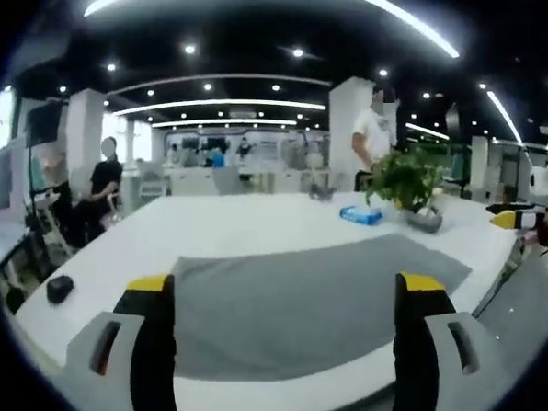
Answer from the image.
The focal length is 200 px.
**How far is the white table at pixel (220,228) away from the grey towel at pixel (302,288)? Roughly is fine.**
401 millimeters

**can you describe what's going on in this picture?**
a robot or hand-held gripper setup is facing a big white table with a grey cloth spread on it, and there's a leafy plant and a blue packet further back. it's in an open office or lab with a dark ceiling and bright strip lights. one person is standing behind the table and another is sitting off to the left.

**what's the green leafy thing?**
a potted plant

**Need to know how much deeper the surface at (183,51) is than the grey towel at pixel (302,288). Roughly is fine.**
1881 millimeters

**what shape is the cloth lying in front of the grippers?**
roughly rectangular

